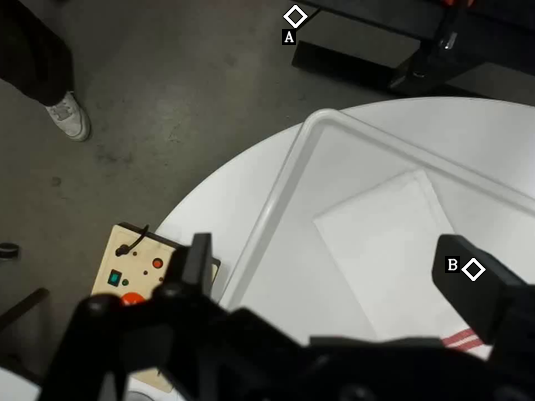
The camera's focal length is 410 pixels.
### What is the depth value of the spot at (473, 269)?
about 141 mm

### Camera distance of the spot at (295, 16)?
about 1197 mm

